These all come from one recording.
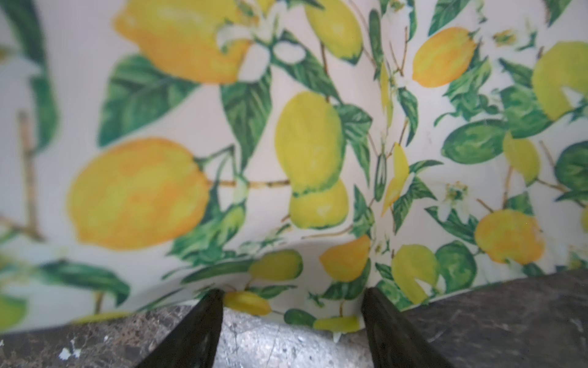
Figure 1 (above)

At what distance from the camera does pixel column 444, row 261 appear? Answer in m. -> 0.097
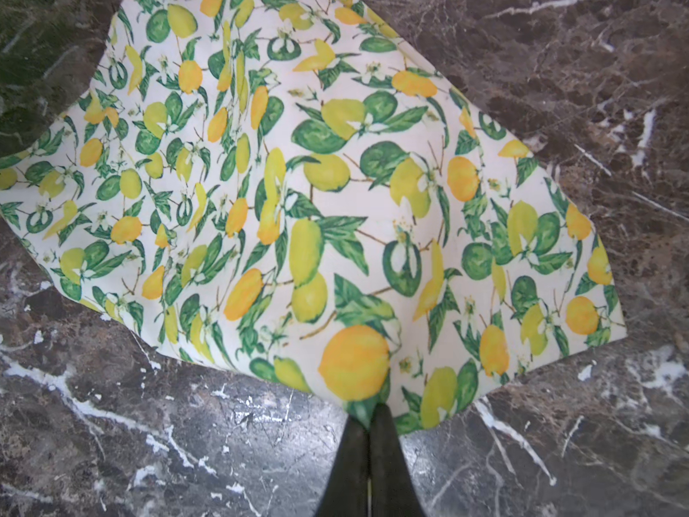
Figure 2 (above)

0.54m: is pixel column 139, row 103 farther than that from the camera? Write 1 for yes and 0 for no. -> 0
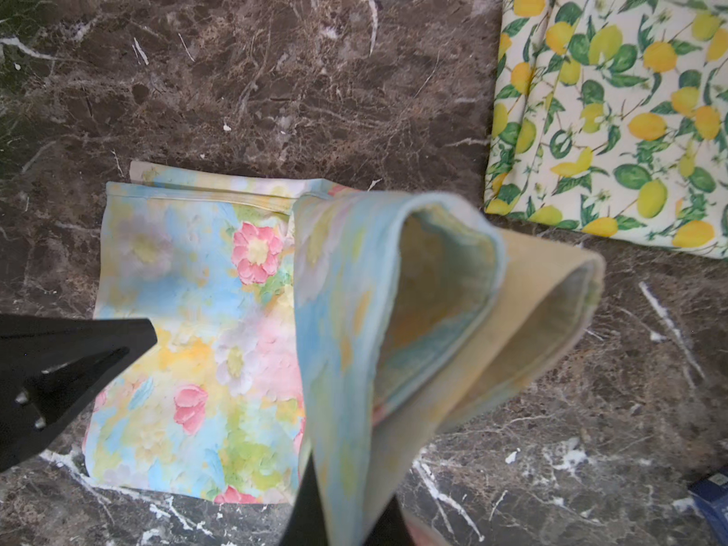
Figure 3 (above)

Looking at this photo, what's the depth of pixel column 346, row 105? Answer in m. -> 0.259
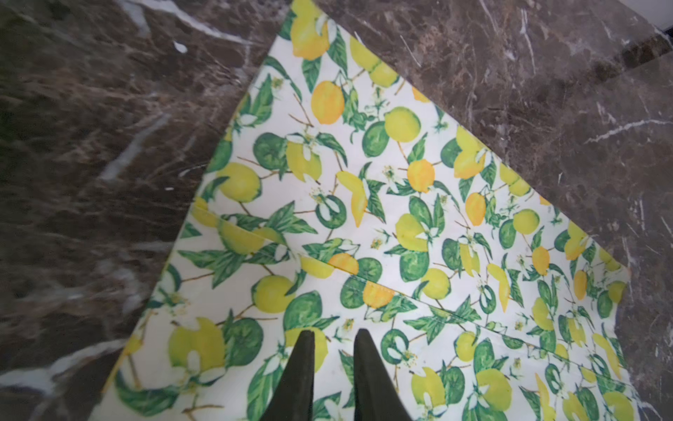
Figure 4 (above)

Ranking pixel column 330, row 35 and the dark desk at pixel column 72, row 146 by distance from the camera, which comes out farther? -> pixel column 330, row 35
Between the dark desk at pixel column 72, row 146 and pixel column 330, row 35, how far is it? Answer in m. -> 0.153
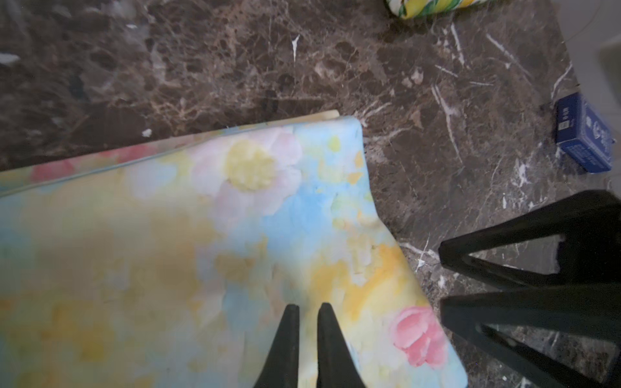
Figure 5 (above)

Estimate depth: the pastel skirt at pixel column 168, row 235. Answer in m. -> 0.095
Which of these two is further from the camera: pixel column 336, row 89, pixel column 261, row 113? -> pixel column 336, row 89
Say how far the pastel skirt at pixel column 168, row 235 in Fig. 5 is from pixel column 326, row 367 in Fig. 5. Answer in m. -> 0.080
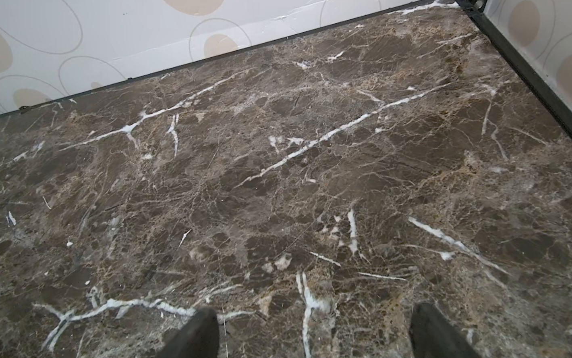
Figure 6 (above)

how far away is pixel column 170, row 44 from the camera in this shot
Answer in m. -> 0.454
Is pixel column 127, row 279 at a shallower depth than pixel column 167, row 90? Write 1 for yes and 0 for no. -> 1
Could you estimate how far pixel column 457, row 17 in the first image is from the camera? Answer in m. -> 0.093
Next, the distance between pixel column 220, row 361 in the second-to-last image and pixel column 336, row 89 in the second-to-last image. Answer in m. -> 0.162
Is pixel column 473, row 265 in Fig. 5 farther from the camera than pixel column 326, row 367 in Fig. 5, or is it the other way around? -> pixel column 473, row 265 in Fig. 5
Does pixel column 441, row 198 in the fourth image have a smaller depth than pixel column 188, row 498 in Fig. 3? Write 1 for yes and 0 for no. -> 1
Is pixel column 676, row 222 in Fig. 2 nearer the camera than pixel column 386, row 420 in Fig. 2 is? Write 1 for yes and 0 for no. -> 0
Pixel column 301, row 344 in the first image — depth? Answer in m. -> 0.114
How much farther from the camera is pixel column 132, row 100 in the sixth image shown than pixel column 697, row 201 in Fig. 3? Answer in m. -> 0.199
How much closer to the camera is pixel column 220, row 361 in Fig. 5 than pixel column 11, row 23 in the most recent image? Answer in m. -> 0.318
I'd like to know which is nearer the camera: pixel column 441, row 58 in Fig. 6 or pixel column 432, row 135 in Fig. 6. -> pixel column 432, row 135 in Fig. 6
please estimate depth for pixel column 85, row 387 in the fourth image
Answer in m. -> 0.101
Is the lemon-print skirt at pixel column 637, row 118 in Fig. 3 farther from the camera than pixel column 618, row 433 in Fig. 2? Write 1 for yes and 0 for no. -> 1
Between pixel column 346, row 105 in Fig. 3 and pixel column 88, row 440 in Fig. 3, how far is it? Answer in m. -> 0.345
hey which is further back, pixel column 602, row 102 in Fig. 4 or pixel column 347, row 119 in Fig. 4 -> pixel column 602, row 102 in Fig. 4
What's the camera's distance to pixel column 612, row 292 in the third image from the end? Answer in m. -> 0.254
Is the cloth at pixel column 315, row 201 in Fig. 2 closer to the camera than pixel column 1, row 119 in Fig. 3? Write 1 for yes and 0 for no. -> 1
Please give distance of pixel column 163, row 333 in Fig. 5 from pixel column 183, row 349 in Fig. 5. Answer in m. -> 0.011
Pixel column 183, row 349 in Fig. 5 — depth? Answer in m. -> 0.095
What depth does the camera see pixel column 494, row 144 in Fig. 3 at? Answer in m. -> 0.244
